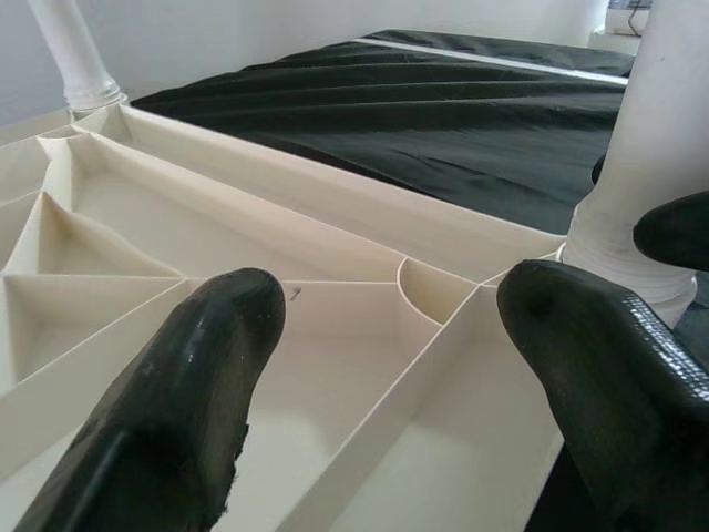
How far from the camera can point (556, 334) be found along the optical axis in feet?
0.263

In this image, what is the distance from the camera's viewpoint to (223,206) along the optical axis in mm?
257

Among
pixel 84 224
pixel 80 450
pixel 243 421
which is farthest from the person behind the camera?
pixel 84 224

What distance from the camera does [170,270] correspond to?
0.687 feet

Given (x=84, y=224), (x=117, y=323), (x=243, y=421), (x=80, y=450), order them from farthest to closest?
(x=84, y=224) > (x=117, y=323) > (x=243, y=421) > (x=80, y=450)

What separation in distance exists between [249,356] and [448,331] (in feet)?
0.288

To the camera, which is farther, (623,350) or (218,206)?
(218,206)

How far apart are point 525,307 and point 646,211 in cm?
11.2

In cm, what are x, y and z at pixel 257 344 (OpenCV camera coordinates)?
(-2.0, 1.5, 8.9)

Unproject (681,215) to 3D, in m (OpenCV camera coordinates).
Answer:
(0.108, -0.018, 0.152)

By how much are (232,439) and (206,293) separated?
25mm

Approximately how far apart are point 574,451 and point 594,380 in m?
0.015

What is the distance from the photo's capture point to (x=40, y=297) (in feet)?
0.639

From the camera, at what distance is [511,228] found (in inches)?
7.66

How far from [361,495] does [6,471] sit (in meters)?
0.118

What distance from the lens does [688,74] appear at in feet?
0.479

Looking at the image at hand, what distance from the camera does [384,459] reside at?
0.145m

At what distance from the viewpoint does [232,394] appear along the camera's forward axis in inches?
2.84

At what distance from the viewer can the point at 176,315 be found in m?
0.072

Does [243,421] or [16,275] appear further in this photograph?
[16,275]

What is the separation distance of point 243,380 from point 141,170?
274mm

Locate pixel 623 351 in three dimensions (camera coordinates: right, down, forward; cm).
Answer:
(3.7, 1.2, 6.4)

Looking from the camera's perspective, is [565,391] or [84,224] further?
[84,224]
